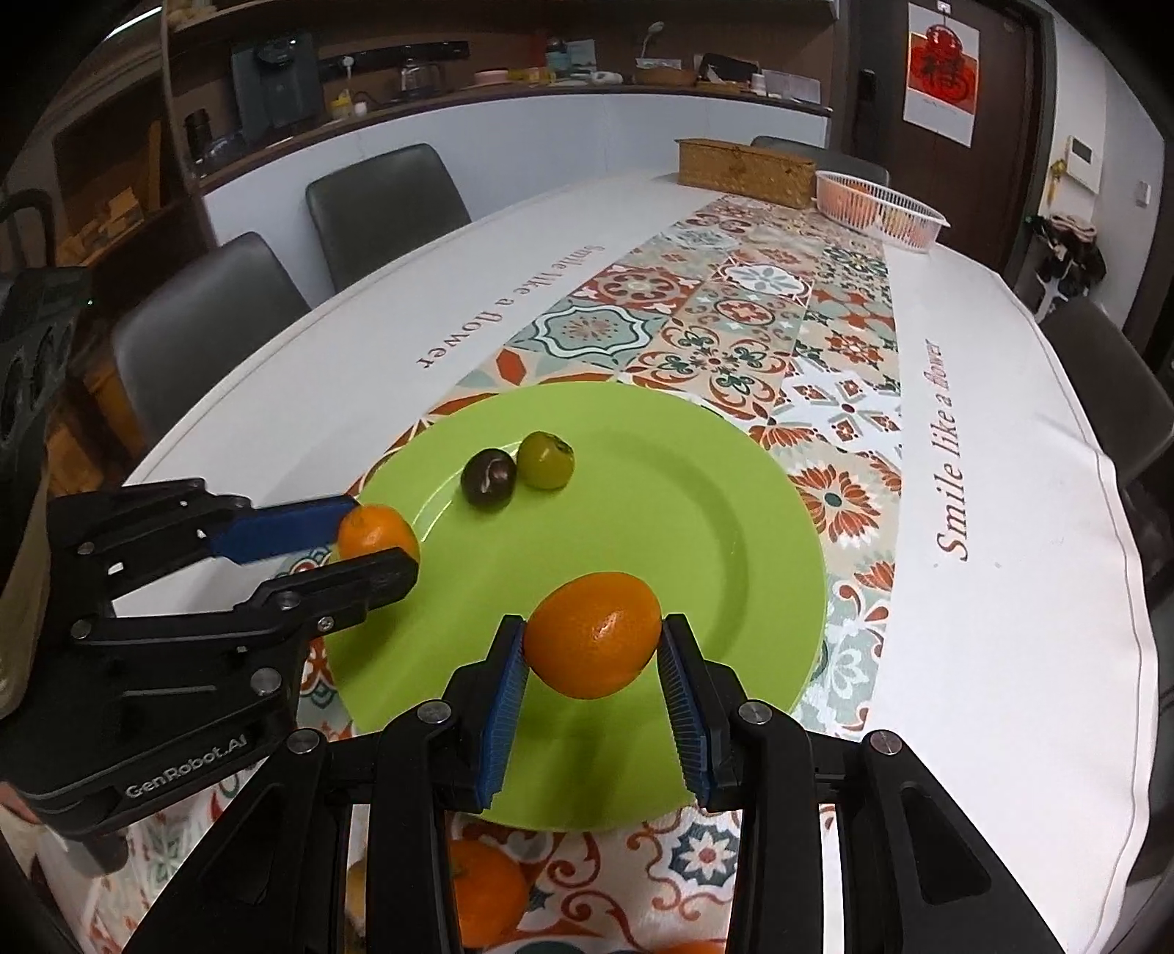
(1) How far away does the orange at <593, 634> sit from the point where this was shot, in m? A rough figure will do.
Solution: 0.11 m.
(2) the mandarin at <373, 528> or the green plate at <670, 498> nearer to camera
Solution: The mandarin.
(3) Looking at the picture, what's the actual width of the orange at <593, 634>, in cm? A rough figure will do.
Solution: 4 cm.
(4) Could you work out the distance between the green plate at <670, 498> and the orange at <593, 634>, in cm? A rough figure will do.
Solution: 12 cm.
